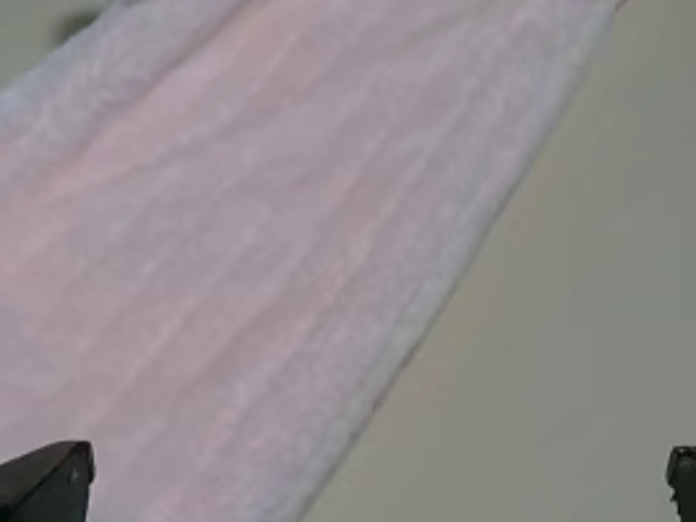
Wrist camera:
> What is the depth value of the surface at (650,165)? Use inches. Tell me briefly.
10.1 in from the camera.
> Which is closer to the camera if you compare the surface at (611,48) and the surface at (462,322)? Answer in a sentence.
The surface at (462,322) is closer to the camera.
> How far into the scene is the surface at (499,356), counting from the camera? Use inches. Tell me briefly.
Somewhere near 8.3 in.
